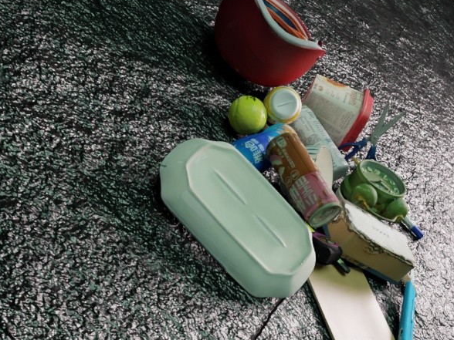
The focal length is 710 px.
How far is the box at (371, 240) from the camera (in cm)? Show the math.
Opposite edges: (330, 222), (411, 270)
Real size ≈ 16.0 cm
Size in pixels = √((411 − 330)² + (270 − 222)²) = 94 px
Distance from the camera = focal length × real size ÷ size in pixels = 710 × 16.0 ÷ 94 = 120.9 cm
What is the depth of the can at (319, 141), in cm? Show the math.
Opposite edges: (299, 115), (342, 178)
Real size ≈ 14.1 cm
Size in pixels = √((342 − 299)² + (178 − 115)²) = 76 px
Distance from the camera = focal length × real size ÷ size in pixels = 710 × 14.1 ÷ 76 = 131.7 cm
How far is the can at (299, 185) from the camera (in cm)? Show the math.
Opposite edges: (284, 132), (331, 221)
Real size ≈ 15.1 cm
Size in pixels = √((331 − 284)² + (221 − 132)²) = 101 px
Distance from the camera = focal length × real size ÷ size in pixels = 710 × 15.1 ÷ 101 = 106.1 cm
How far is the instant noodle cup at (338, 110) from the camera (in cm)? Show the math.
Opposite edges: (307, 89), (366, 124)
Real size ≈ 13.4 cm
Size in pixels = √((366 − 307)² + (124 − 89)²) = 69 px
Distance from the camera = focal length × real size ÷ size in pixels = 710 × 13.4 ÷ 69 = 137.9 cm
